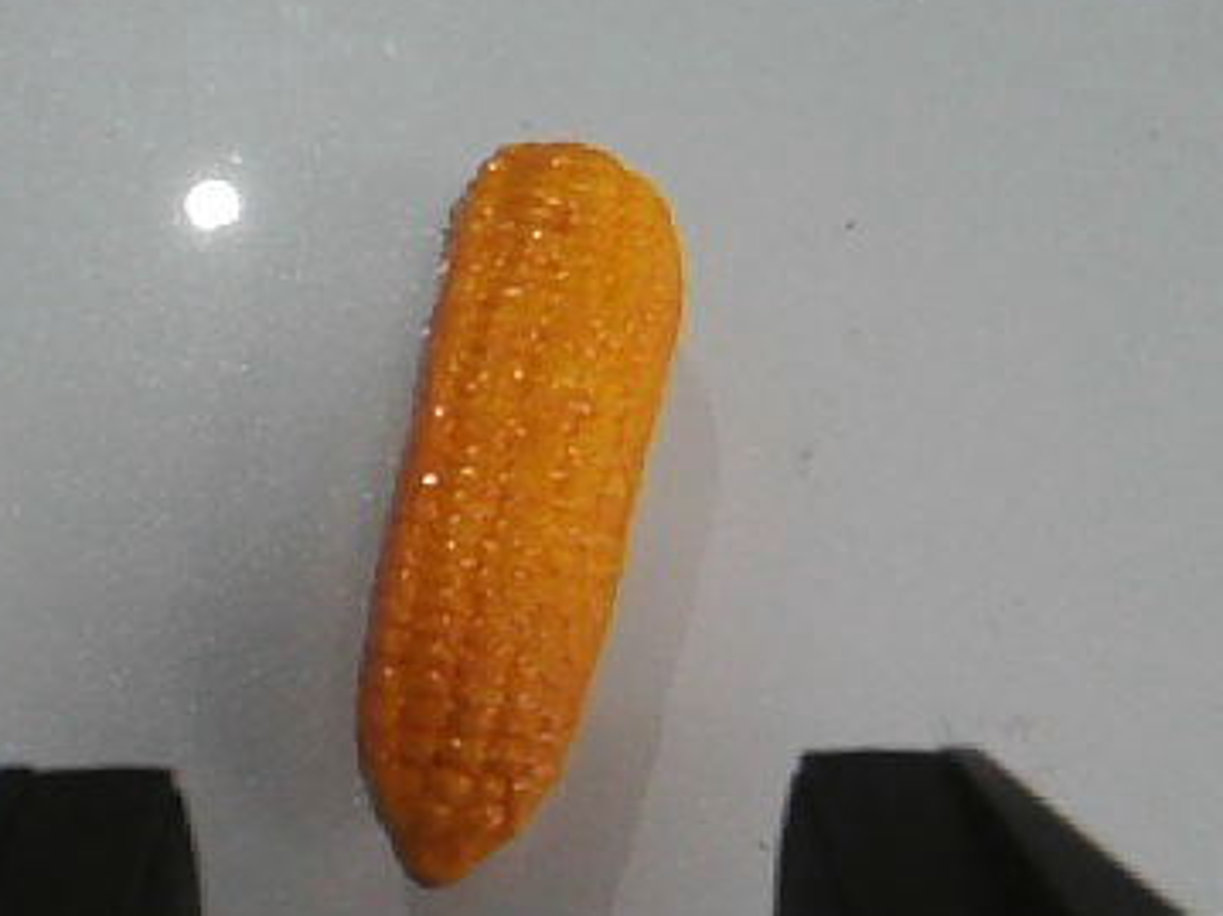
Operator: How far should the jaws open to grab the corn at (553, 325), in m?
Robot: 0.040 m
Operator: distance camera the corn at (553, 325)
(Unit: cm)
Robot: 29.0 cm
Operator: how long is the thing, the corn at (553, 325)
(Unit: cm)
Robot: 13.3 cm
